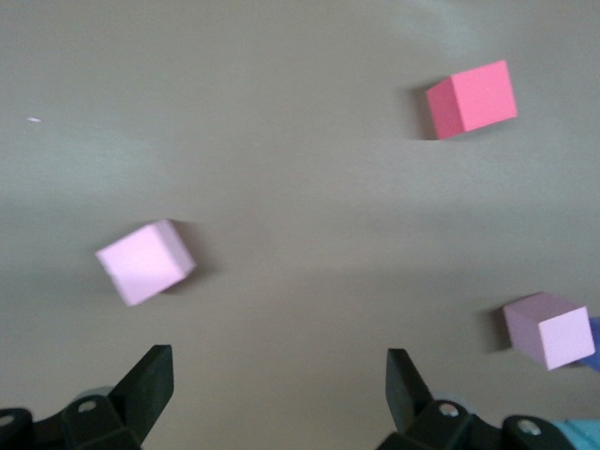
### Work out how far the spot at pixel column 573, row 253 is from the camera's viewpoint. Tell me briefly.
Maybe 47.1 centimetres.

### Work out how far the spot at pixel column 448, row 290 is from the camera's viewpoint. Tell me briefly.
Maybe 45.8 centimetres.

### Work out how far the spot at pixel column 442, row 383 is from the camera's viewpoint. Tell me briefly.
Maybe 47.2 centimetres.

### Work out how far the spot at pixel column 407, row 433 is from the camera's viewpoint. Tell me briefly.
Maybe 9.1 centimetres.

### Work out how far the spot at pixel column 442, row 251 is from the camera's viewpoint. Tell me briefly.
Maybe 45.1 centimetres.

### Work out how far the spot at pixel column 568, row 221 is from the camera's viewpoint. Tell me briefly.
Maybe 46.5 centimetres.

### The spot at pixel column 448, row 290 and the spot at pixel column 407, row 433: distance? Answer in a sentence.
They're about 40.1 centimetres apart.

